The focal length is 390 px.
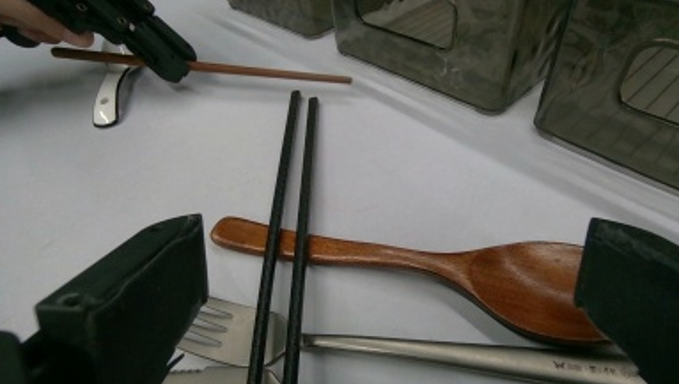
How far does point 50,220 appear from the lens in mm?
219

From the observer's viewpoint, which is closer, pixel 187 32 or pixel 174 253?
pixel 174 253

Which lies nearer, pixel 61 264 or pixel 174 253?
pixel 174 253

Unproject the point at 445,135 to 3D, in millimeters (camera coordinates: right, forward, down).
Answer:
(61, 220, -33)

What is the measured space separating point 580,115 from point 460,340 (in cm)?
12.7

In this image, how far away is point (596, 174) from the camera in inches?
7.24

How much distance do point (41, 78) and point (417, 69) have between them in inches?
13.38

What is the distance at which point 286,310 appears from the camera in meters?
0.156

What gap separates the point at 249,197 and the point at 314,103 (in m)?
0.084

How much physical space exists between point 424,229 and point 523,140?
0.083 meters

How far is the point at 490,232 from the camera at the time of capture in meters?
0.169

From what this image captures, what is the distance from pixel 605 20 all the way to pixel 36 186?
0.318 metres

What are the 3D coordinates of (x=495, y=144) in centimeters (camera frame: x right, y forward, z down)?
(8.6, 21.0, -2.6)

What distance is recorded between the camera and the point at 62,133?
285 millimetres

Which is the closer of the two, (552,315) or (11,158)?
(552,315)

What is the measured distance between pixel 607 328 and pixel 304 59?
0.283 metres

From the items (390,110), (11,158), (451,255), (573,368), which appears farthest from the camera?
(11,158)

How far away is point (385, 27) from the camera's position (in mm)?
256

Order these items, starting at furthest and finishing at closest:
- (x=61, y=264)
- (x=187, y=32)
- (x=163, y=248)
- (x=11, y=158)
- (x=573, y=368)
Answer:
(x=187, y=32)
(x=11, y=158)
(x=61, y=264)
(x=573, y=368)
(x=163, y=248)

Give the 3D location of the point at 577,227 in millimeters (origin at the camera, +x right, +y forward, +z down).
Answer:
(104, 165, 16)

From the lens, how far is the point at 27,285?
0.616 ft

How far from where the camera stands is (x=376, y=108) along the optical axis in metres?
0.249

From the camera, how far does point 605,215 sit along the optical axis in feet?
0.548
